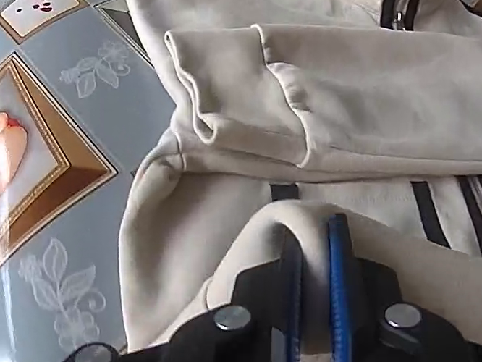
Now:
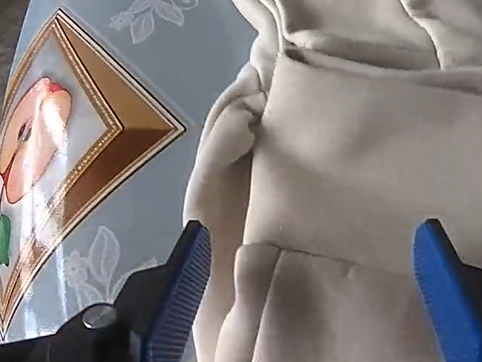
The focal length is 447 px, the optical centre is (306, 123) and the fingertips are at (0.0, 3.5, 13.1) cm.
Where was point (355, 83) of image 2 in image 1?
[245, 161]
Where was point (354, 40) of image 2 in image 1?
[246, 123]
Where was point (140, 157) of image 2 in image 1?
[83, 190]
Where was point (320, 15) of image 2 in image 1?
[224, 100]
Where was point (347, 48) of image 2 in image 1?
[242, 130]
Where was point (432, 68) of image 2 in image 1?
[300, 152]
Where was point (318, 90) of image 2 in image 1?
[219, 163]
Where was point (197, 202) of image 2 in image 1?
[129, 231]
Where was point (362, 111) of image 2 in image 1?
[248, 176]
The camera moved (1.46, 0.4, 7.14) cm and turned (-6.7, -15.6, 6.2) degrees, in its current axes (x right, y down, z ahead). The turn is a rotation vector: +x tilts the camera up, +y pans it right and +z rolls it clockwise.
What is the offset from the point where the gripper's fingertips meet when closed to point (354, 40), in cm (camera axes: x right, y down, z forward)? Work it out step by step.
In image 1: (246, 123)
Lens distortion: small
Without the rotation = (246, 123) rotated by (6.7, 15.6, -6.2) degrees = (366, 70)
Shift in y = 70 - 40 = 30 px
Pixels from centre = 70 - 123 = -53 px
Depth = (focal length * move down - pixels from centre * move ahead) / shift = (447 * 0.4 - (-53) * 7.14) / 30 = (178.8 - (-378.42)) / 30 = 557.22 / 30 = 18.6 cm
Right of the camera = (x - centre x) * depth / focal length = (354 - 306) * 18.6 / 447 = 2.0 cm
Down from the camera = (y - centre y) * depth / focal length = (40 - 123) * 18.6 / 447 = -3.5 cm
From the fingertips = (right, down, depth) - fingertips = (2.0, -3.5, 18.6) - (0.0, 3.5, 13.1) = (2.0, -7.0, 5.5) cm
Between the fingers? no
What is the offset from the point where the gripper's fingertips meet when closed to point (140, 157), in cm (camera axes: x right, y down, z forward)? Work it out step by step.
In image 1: (83, 190)
Lens distortion: too large to triangulate
Depth ≈ 17.8 cm
Right of the camera ≈ -7.0 cm
Down from the camera ≈ 1.4 cm
From the fingertips = (right, down, depth) - fingertips = (-7.0, 1.4, 17.8) - (0.0, 3.5, 13.1) = (-7.0, -2.1, 4.7) cm
Between the fingers? no
